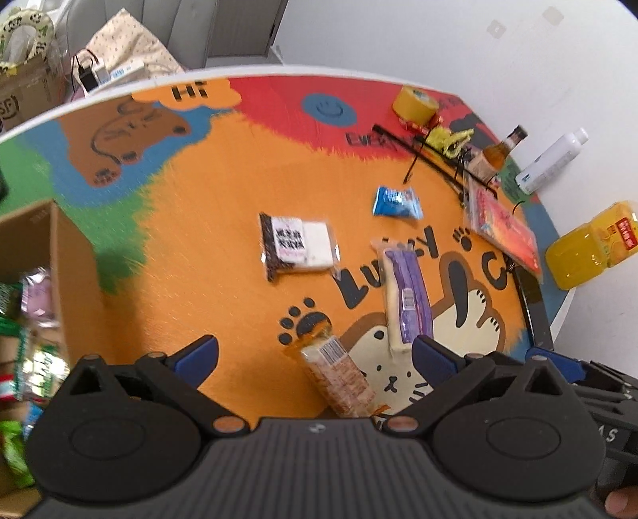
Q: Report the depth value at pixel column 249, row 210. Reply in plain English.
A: I'd estimate 310 mm.
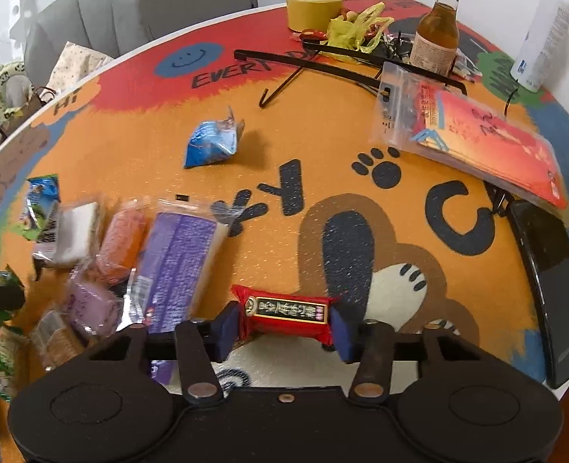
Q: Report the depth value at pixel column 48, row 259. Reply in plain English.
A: I'd estimate 169 mm.
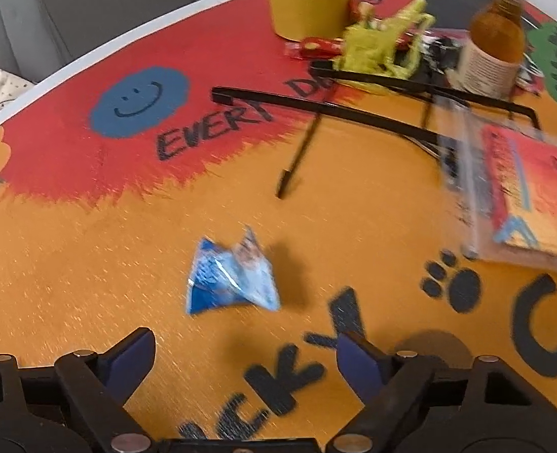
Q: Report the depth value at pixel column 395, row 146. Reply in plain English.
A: I'd estimate 265 mm.
